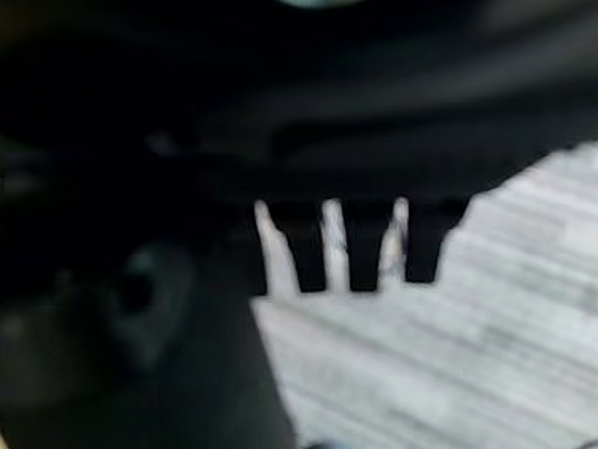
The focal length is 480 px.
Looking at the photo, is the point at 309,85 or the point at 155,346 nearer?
the point at 309,85

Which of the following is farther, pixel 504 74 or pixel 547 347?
pixel 547 347

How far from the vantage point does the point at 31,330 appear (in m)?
0.07

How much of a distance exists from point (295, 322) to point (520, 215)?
30.1 centimetres

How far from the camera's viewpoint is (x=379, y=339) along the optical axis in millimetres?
540

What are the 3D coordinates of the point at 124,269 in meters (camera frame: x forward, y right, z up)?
(0.074, -0.025, -0.007)

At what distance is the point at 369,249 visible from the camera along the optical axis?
12.0 centimetres

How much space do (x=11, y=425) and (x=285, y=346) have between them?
0.51 m

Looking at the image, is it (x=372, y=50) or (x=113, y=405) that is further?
(x=113, y=405)

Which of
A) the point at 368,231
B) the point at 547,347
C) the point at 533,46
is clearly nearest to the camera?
the point at 533,46

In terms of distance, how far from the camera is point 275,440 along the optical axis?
100mm

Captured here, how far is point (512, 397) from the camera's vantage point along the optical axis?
47.3cm

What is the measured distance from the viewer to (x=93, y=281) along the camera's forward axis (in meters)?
0.07

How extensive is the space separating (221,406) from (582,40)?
0.08 m

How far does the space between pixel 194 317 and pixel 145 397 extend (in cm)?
1.5

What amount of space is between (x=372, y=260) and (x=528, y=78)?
0.07 metres

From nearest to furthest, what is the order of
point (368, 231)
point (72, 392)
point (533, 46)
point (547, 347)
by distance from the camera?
point (533, 46) < point (72, 392) < point (368, 231) < point (547, 347)

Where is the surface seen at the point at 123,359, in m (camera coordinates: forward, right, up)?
(0.075, -0.027, -0.021)

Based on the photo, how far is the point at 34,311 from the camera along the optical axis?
0.07m

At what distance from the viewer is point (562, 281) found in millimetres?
506

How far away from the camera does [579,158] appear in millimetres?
559

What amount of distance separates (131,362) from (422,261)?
0.08 m

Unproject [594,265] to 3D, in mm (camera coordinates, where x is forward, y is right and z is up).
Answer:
(503, 332, -44)
